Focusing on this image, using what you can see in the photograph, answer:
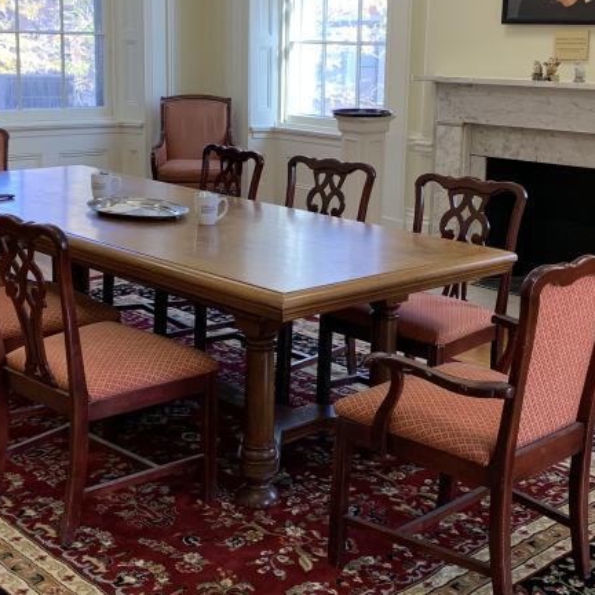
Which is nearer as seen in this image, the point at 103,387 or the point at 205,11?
the point at 103,387

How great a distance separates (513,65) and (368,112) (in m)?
0.92

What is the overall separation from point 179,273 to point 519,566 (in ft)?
3.90

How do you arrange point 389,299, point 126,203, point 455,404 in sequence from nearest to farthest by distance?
point 455,404 < point 389,299 < point 126,203

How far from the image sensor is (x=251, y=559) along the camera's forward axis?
263 cm

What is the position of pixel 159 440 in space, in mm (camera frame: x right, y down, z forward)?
(-464, 475, 3390)

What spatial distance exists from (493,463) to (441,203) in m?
3.67

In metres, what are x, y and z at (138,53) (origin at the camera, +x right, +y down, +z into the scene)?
(-1.11, -1.70, 6.83)

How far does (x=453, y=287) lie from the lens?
3.98 meters

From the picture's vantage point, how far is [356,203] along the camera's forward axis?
534 centimetres

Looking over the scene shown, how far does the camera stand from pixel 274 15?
6903 mm

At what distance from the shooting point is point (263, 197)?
7.25 meters

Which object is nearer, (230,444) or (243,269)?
(243,269)

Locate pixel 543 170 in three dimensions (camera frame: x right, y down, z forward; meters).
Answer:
(1.37, -0.71, 5.50)

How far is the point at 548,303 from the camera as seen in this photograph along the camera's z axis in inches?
84.7

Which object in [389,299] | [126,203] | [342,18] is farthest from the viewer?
[342,18]

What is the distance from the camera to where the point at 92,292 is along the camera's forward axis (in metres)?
5.14

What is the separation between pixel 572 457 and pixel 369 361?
62cm

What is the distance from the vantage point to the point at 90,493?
8.86ft

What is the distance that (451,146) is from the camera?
5602mm

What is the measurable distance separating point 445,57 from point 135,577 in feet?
12.8

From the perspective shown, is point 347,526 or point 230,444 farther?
point 230,444

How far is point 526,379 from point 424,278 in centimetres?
69
